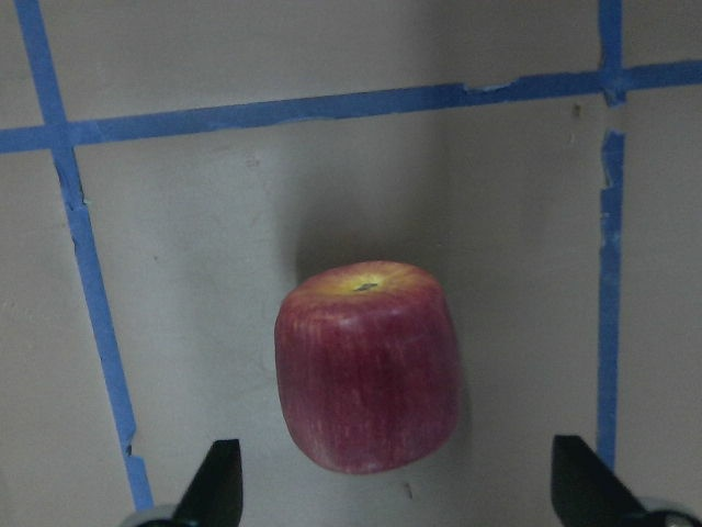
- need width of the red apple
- 6.8 cm
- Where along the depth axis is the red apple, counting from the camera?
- 17.1 cm
